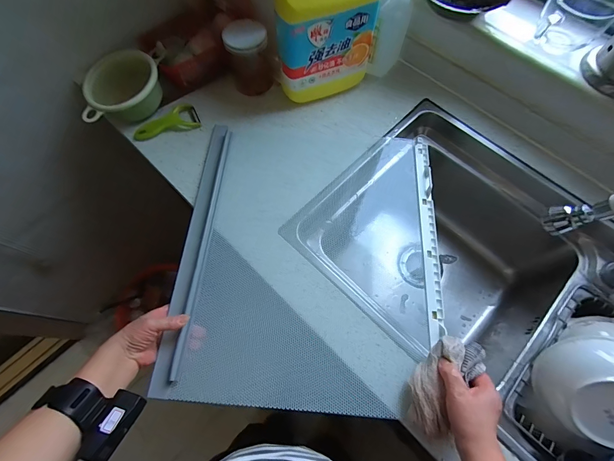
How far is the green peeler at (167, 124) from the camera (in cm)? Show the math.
Edges: (133, 136), (200, 120)
Actual span ≈ 14.0 cm
Span in pixels = √((200 − 133)² + (136 − 120)²) = 69 px
Focal length ≈ 310 px
Depth = focal length × actual span / span in pixels = 310 × 14.0 / 69 = 62.9 cm
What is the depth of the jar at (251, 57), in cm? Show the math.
Edges: (240, 19), (257, 95)
Actual span ≈ 15.9 cm
Span in pixels = √((257 − 240)² + (95 − 19)²) = 78 px
Depth = focal length × actual span / span in pixels = 310 × 15.9 / 78 = 63.2 cm
